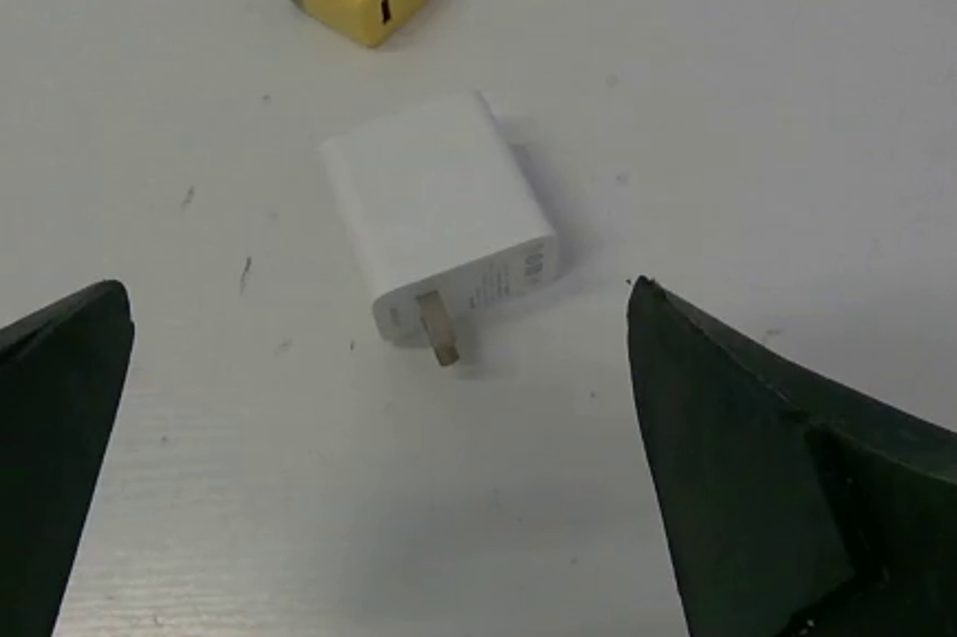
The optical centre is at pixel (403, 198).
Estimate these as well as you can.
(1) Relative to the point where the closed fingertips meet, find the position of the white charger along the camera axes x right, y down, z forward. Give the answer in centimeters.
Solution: (1.7, -1.2, 8.9)
